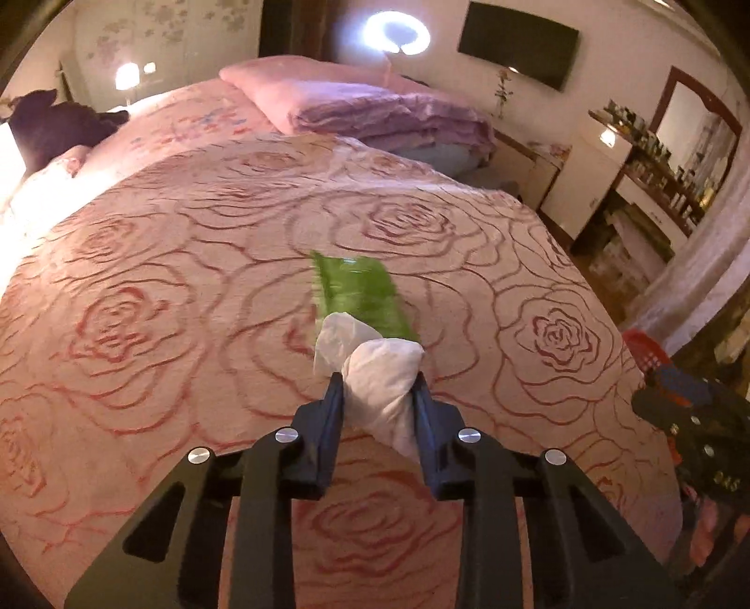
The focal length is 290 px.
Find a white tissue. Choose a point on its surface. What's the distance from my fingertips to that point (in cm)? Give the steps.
Where the fingertips would meet: at (373, 387), depth ≈ 13.1 cm
White tissue: at (378, 368), depth ≈ 10.8 cm
Forward = object depth − fingertip depth = 10.8 − 13.1 = -2.3 cm
Right of the fingertips ≈ 0.2 cm
Down from the fingertips ≈ -1.3 cm
Distance = √(forward² + right² + down²) = √((-2.3)² + 0.2² + (-1.3)²) = 2.6 cm
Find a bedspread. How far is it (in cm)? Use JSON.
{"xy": [157, 324], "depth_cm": 13.1}
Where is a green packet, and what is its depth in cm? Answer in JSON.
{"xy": [355, 286], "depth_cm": 14.3}
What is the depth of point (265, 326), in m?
0.146
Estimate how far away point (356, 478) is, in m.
0.111
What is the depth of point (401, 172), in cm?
31.6
